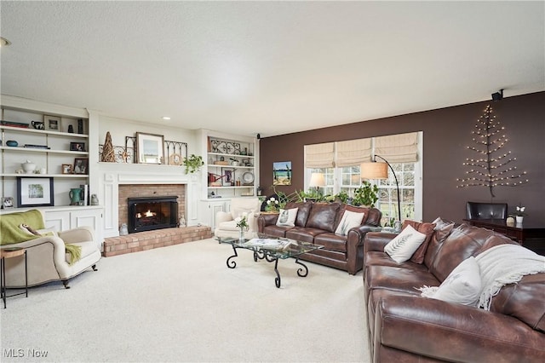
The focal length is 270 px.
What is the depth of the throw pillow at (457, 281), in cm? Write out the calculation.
Edges: (418, 289), (481, 289)
Physical size ≈ 36.5 cm
Size in the image = 481 - 418 = 63 px
Distance = focal length * physical size / size in the image = 270 * 36.5 / 63 = 156.4 cm
